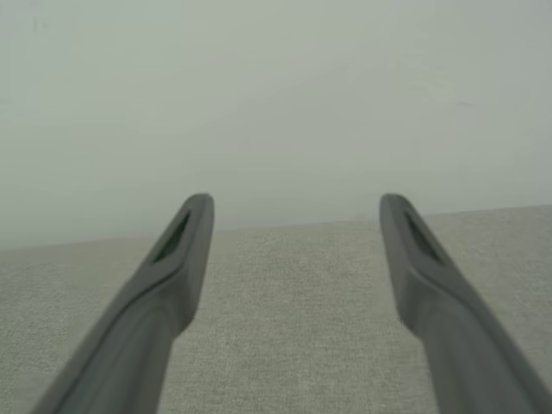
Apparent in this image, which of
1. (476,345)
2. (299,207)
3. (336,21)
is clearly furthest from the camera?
(299,207)

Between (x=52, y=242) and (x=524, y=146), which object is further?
(x=52, y=242)

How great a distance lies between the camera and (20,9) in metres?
0.559

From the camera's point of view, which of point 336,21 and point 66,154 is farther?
point 66,154

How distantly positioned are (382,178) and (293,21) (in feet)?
0.821

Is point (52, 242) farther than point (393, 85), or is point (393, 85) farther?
point (52, 242)

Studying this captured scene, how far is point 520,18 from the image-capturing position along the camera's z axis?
1.607ft

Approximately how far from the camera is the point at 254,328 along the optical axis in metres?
0.322

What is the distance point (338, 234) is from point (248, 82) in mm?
256

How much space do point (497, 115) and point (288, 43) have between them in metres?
0.294

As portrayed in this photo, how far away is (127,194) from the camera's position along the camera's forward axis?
2.192 feet

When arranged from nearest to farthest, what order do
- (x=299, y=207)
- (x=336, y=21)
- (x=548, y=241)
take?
(x=548, y=241)
(x=336, y=21)
(x=299, y=207)

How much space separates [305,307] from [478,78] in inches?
15.48

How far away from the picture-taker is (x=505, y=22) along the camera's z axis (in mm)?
494

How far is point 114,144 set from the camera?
2.076 feet

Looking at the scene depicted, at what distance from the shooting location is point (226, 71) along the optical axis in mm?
562

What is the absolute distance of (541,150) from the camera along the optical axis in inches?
22.03

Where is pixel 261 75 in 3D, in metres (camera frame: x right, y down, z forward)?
(-0.020, -0.177, 0.559)

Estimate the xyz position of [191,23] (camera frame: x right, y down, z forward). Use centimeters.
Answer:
(-11.0, -23.9, 53.9)

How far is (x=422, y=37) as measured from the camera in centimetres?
51.4

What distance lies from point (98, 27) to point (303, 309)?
46.7cm

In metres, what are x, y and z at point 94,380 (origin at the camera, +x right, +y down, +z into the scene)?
(-0.027, 0.026, 0.065)

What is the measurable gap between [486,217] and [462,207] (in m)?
0.199
